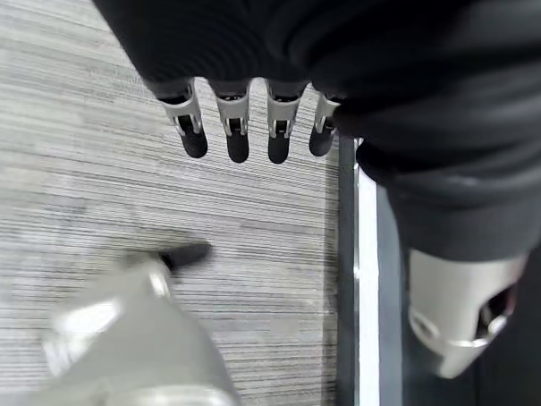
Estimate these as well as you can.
1. what is distance of the spot at pixel (x=225, y=217) to the camera
64.9 cm
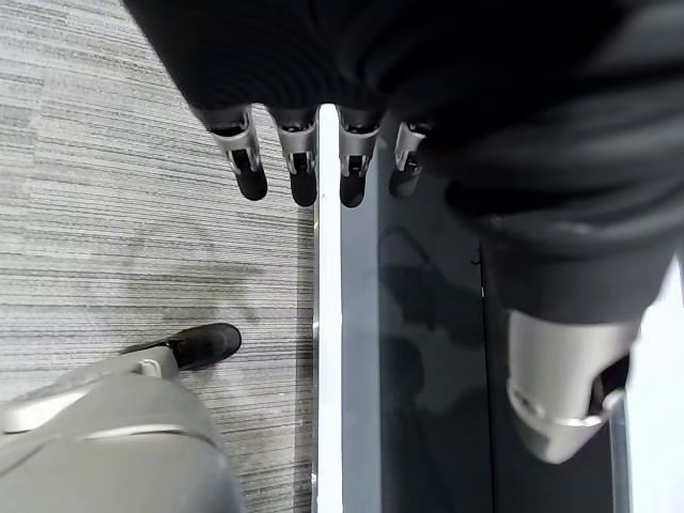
2. what is distance of the spot at pixel (x=120, y=118) to the camera
56.6 cm
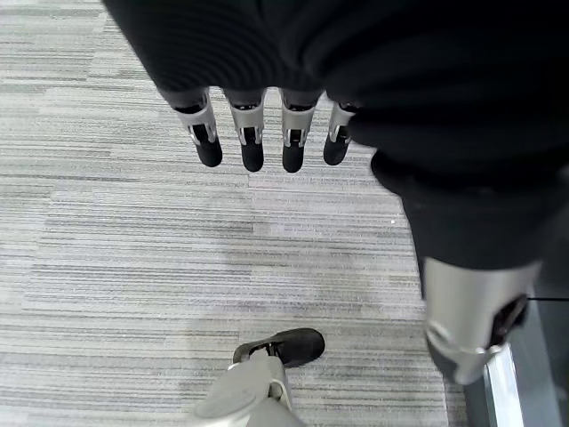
3. what is distance of the spot at pixel (x=124, y=79) to the camera
76.3 cm
